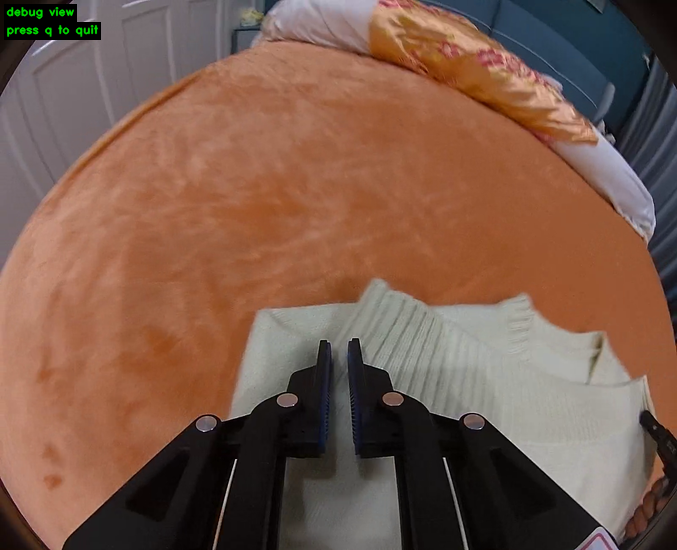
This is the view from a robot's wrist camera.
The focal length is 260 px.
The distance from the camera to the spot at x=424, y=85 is 455 millimetres.
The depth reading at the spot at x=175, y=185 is 180 millimetres.
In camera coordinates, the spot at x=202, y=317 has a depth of 137 millimetres.
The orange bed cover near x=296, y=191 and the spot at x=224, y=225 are 64 millimetres apart.
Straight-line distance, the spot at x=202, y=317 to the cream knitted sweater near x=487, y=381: 183 millimetres.
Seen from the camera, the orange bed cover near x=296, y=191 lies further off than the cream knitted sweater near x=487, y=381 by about 53 millimetres.
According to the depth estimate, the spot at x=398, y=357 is 147 millimetres from the camera.
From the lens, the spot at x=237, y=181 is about 193 millimetres away.
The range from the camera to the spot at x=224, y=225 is 170 millimetres.
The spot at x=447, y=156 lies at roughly 275 millimetres from the camera.
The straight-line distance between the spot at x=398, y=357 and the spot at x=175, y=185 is 218 millimetres.
